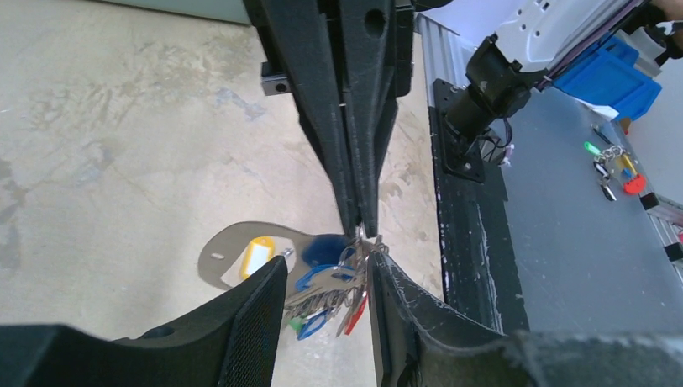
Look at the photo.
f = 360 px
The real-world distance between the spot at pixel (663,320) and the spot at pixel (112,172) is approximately 29.5 inches.
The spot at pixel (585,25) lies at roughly 14.7 inches from the camera.
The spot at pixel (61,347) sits 1.3 inches from the camera.
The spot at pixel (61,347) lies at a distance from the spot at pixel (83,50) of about 16.9 inches.
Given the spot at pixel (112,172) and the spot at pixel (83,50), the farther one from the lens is the spot at pixel (83,50).
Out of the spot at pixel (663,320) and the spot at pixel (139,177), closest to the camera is the spot at pixel (139,177).
